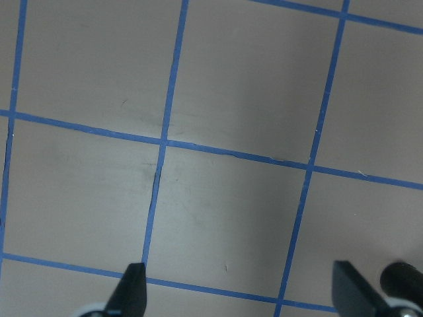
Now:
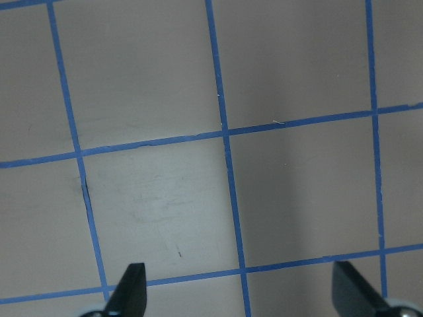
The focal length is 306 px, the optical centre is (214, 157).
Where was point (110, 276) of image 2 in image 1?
[150, 268]
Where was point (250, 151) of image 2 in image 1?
[326, 192]
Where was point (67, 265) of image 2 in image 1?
[111, 245]
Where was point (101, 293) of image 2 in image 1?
hidden
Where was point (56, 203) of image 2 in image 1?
[124, 182]
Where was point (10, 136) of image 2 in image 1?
[102, 104]
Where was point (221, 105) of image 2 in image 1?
[315, 140]
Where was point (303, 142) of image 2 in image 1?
[378, 199]
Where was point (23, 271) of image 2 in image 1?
[66, 237]
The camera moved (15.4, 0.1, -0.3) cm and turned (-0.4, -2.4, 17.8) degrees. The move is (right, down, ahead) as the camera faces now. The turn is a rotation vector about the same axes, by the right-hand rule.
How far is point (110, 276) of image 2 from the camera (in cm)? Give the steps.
In image 1: (150, 268)
Lens distortion: small
With the camera's turn undone = (150, 268) rotated by (0.4, 2.4, -17.8) degrees = (199, 277)
Shift in x = 199 - 110 = 89 px
Pixels from centre = 199 - 214 = -15 px
Depth = (focal length * move right - pixels from centre * move ahead) / shift = (306 * 15.4 - (-15) * (-0.3)) / 89 = (4712.4 - 4.5) / 89 = 4707.9 / 89 = 52.9 cm
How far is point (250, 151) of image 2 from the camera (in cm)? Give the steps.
In image 1: (326, 192)
Lens distortion: small
With the camera's turn undone = (326, 192) rotated by (0.4, 2.4, -17.8) degrees = (346, 152)
Shift in x = 346 - 250 = 96 px
Pixels from centre = 346 - 214 = 132 px
Depth = (focal length * move right - pixels from centre * move ahead) / shift = (306 * 15.4 - 132 * (-0.3)) / 96 = (4712.4 - (-39.6)) / 96 = 4752 / 96 = 49.5 cm
